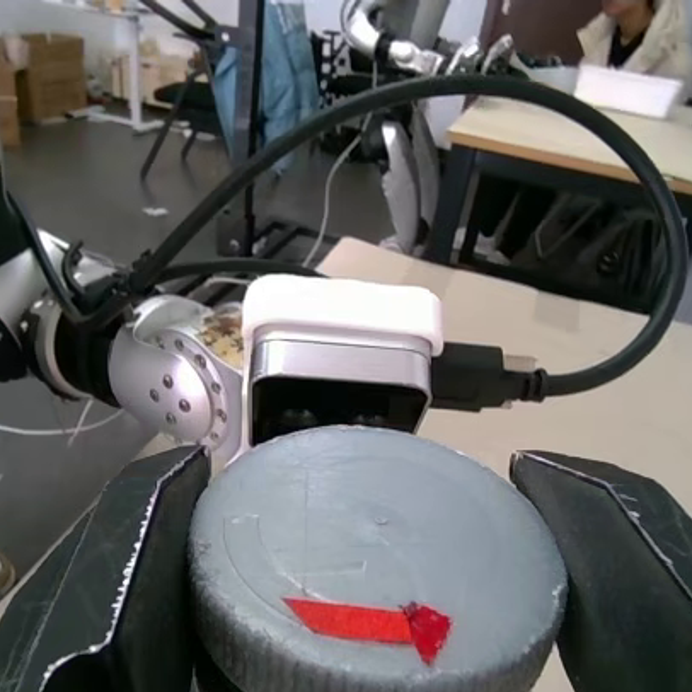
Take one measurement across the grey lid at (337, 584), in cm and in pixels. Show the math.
True size ≈ 4.3 cm
Endpoints: (193, 584), (565, 584)
Apparent size = 565 - 193 = 372 px
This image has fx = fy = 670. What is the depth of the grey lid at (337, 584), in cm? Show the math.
Depth = focal length · true size / apparent size = 670 · 4.3 / 372 = 7.7 cm
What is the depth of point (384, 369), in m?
0.15
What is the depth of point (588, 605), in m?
0.08
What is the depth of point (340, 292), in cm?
15.0
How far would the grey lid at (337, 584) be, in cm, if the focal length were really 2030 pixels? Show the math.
Depth = focal length · true size / apparent size = 2030 · 4.3 / 372 = 23.5 cm
